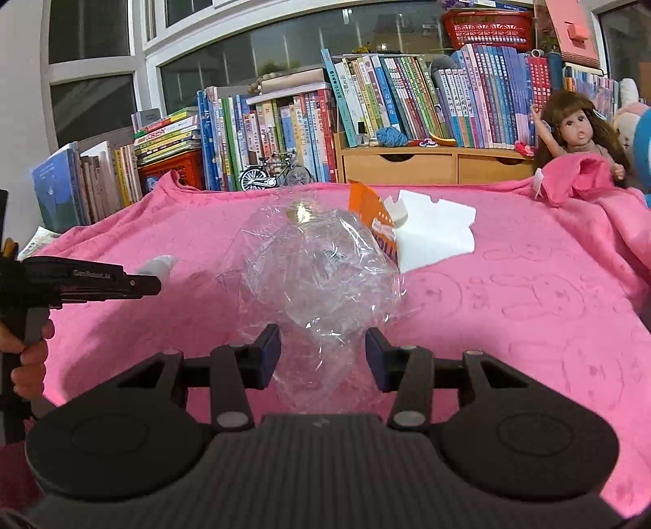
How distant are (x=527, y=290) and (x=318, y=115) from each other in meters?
0.568

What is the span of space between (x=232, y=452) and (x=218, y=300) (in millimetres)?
278

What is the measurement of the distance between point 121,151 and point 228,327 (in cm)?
73.2

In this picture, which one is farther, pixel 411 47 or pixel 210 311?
pixel 411 47

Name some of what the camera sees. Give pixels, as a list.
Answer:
- clear plastic bag (321, 280)

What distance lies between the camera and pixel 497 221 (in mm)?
394

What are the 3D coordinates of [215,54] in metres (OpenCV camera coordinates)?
(-0.385, -0.738, 0.854)

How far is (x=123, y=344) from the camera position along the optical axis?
0.252m

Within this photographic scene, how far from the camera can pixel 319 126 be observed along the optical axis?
64.4 centimetres

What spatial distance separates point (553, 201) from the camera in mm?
376

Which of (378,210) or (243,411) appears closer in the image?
(243,411)

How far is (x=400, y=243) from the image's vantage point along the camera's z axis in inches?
14.29

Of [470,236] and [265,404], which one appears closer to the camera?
[265,404]

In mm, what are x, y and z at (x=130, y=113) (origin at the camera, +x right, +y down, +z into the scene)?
(-715, -549, 869)

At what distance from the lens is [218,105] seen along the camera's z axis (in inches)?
25.67

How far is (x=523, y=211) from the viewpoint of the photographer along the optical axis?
418 millimetres

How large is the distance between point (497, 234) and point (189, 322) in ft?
1.279

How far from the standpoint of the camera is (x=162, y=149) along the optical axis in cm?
71.7
